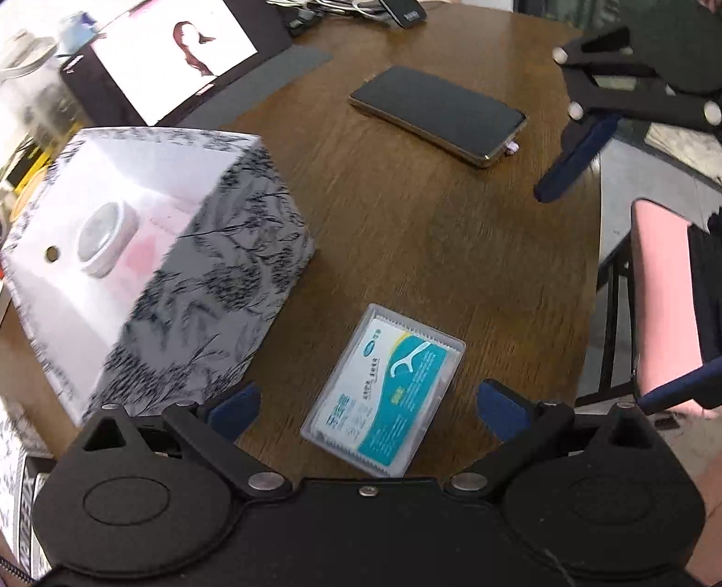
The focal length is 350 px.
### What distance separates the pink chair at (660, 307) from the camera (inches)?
About 14.8 inches from the camera.

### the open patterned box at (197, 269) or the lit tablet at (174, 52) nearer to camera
Pretty sure it's the open patterned box.

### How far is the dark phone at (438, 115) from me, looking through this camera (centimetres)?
Approximately 25.6 centimetres.

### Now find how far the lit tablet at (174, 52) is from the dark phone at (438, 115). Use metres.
That's roughly 0.350 metres.

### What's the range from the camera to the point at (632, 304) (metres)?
It's roughly 0.434 metres from the lens.

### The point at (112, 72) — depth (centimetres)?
It's roughly 28.1 centimetres from the lens.

